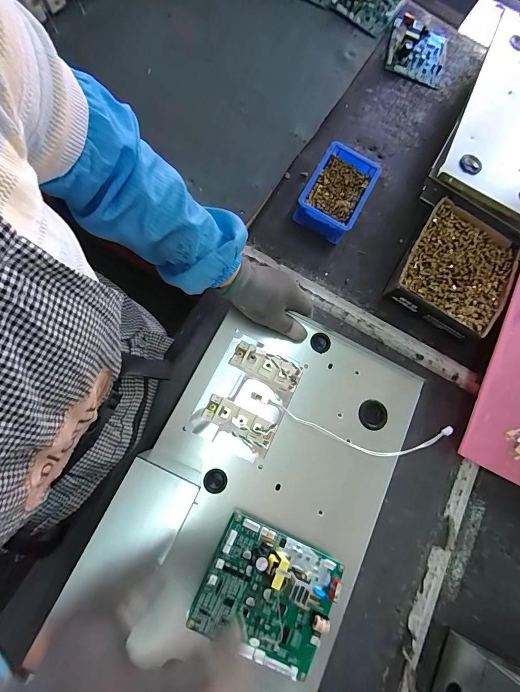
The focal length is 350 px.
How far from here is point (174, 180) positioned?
37.1 cm

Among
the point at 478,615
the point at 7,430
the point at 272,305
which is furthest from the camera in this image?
the point at 478,615

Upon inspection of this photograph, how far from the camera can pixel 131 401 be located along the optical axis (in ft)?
1.289

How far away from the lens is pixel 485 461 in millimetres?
554

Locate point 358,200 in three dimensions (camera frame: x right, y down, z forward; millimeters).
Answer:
(169, -250, 595)

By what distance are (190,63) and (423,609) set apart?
3.426 feet

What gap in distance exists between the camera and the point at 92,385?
260 mm

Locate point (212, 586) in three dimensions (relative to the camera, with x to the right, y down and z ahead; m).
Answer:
(-0.055, 0.276, 0.397)

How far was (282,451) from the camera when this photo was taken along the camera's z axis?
0.466m

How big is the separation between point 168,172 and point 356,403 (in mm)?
381

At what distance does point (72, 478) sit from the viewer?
13.85 inches

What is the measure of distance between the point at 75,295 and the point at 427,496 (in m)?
0.571

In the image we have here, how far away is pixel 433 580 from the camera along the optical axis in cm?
52.2

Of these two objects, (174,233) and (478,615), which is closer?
(174,233)

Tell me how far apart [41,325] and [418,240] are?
0.572 m

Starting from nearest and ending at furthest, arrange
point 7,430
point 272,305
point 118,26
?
point 7,430, point 272,305, point 118,26

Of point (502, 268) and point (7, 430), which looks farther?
point (502, 268)

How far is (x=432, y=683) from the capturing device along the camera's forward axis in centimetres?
49.1

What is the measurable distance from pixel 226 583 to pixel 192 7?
1.046 m

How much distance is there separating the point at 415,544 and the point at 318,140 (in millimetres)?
730

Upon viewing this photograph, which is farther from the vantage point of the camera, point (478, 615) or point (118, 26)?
point (118, 26)

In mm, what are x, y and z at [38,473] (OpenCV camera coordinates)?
(-163, 94, 254)

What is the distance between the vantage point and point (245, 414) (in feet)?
1.444
